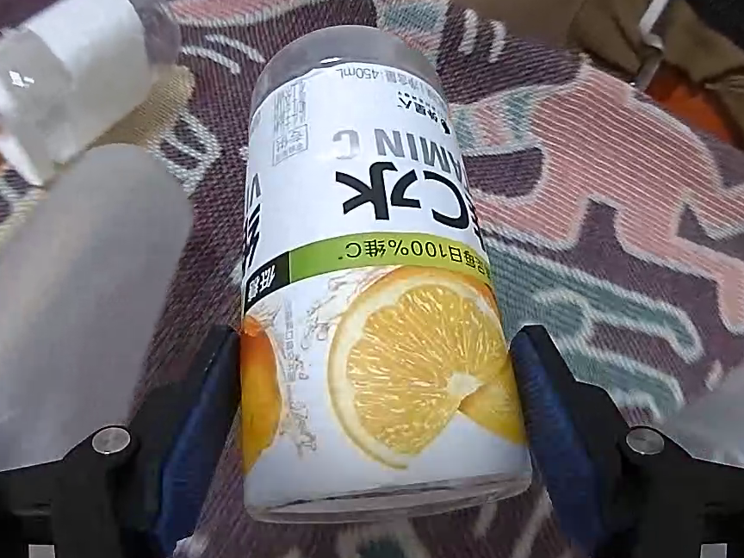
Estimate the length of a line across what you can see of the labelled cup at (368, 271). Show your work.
Physical size: about 5.3 cm
Opposite edges: (243, 281), (488, 262)
Size in the image = sqrt((488 - 243)^2 + (281 - 262)^2) = 246 px
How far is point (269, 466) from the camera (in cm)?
8.7
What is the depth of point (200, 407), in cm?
8.5
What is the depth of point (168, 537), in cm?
6.2
